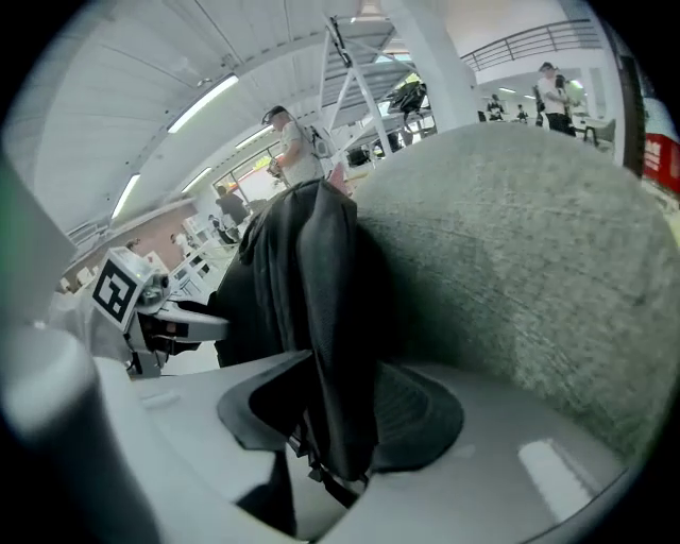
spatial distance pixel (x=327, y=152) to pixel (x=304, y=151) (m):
0.3
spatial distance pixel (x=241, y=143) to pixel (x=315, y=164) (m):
3.6
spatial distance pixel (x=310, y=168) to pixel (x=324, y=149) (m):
0.3
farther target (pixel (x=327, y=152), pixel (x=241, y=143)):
pixel (x=241, y=143)
